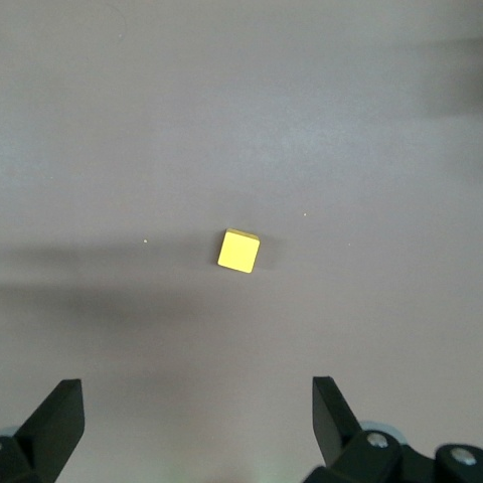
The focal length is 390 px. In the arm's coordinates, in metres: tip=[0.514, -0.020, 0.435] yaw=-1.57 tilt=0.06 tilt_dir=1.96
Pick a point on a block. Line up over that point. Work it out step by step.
Block: pixel (237, 252)
Going straight down, the gripper lands at: (230, 245)
Offset right in the picture ≈ 0.011 m
Offset up in the picture ≈ -0.010 m
Picture right, in the arm's axes = (cos(yaw), sin(yaw)) = (cos(-1.57), sin(-1.57)) = (0.001, -1.000)
Picture up, in the arm's axes = (-sin(yaw), cos(yaw)) = (1.000, 0.001)
Move = offset right × picture right + offset up × picture up = 0.011 × (0.001, -1.000) + (-0.010) × (1.000, 0.001) = (-0.010, -0.011) m
Target = tip + move = (0.514, -0.020) + (-0.010, -0.011) = (0.504, -0.031) m
Length of the move = √((-0.010)² + (-0.011)²) = 0.015 m
Lined up already (within 0.02 m)? 0.015 < 0.02, so yes
